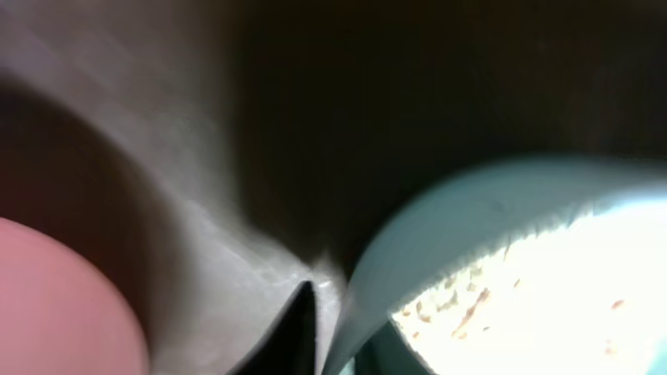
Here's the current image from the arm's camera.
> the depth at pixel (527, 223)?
Somewhere near 99 millimetres.
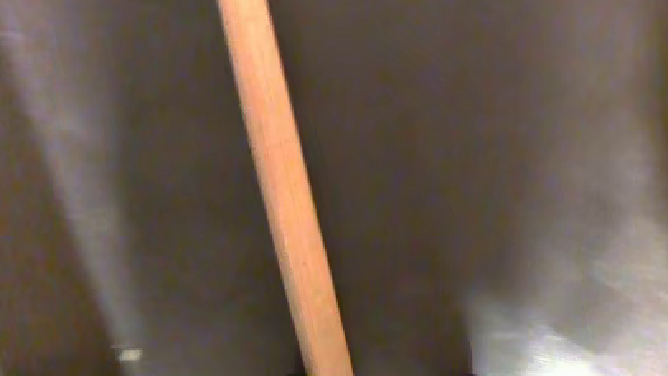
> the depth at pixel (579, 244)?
Somewhere near 84 millimetres.
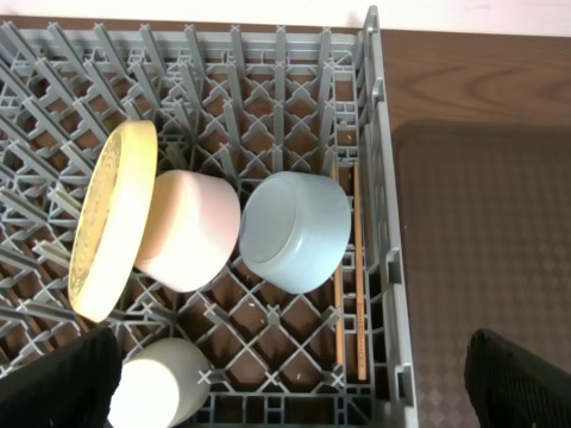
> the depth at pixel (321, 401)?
Somewhere near 372 millimetres.
